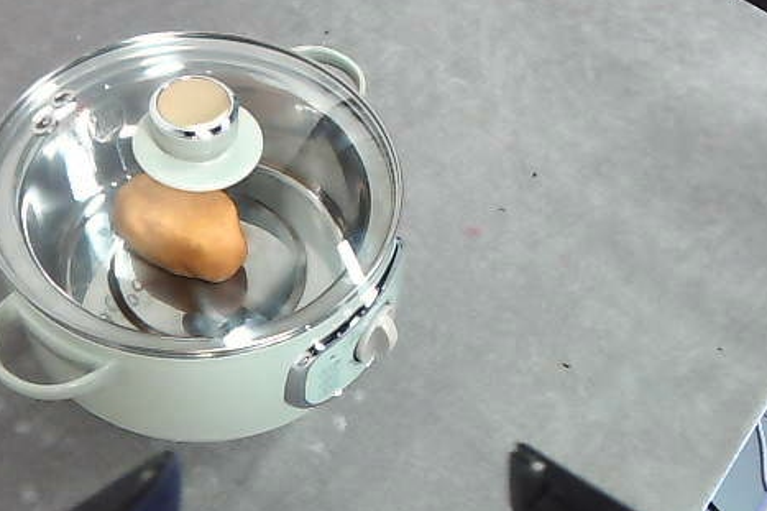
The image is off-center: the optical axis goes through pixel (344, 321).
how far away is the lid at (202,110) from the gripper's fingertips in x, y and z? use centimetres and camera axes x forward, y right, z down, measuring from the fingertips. (25.3, -7.3, -13.6)
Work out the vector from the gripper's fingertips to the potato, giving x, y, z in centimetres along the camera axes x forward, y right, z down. (34.2, -9.9, -8.3)
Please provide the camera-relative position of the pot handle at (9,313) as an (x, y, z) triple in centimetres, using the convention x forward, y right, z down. (40.2, -18.0, -0.5)
